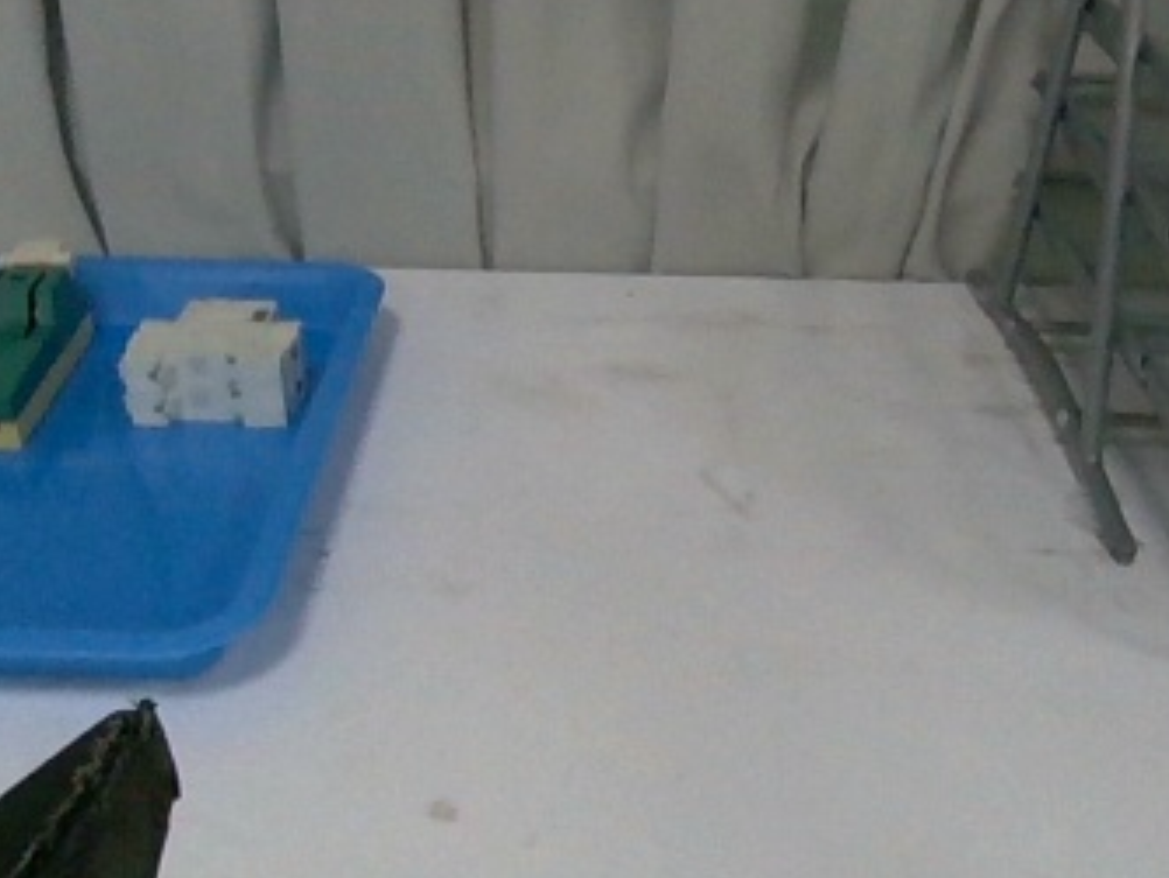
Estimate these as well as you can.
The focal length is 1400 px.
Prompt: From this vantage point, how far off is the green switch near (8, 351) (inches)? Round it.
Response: 26 in

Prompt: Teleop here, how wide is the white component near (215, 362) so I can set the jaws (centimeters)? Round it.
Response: 8 cm

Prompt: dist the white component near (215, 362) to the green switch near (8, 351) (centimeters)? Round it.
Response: 10 cm

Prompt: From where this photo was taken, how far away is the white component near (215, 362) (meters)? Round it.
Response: 0.64 m

